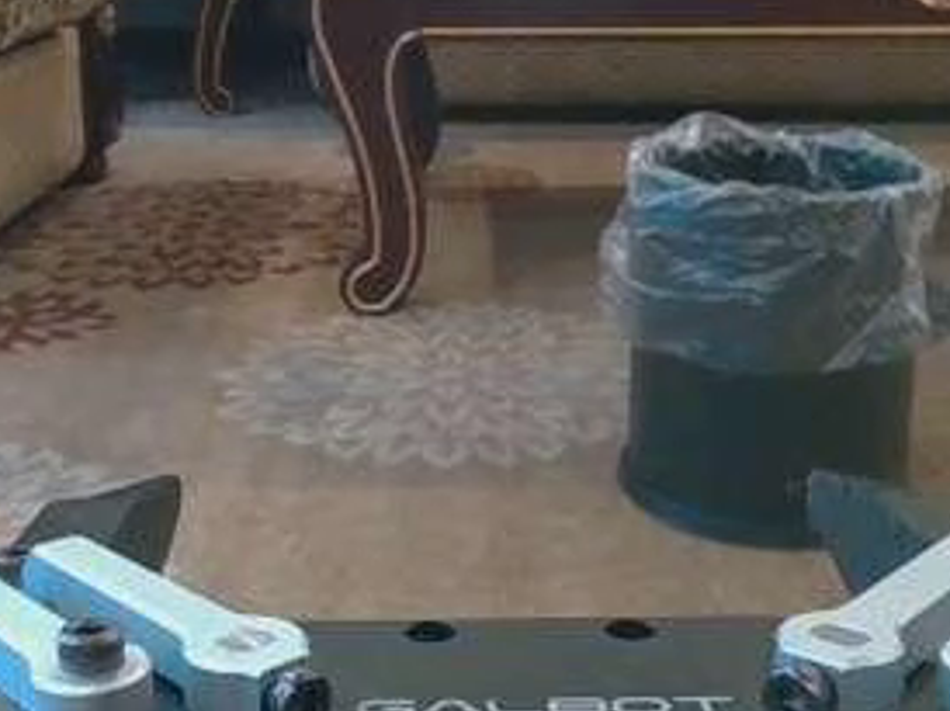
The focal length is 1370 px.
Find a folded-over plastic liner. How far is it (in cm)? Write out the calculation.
Location: (757, 247)
Edges: (609, 231), (920, 261)
Span in the image = sqrt((920 - 609)^2 + (261 - 231)^2) = 312 px
Actual span: about 21.9 cm
Distance = focal length * actual span / span in the image = 1370 * 21.9 / 312 = 96.2 cm
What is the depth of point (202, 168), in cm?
228.0
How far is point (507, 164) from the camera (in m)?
2.310
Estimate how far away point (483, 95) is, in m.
2.623
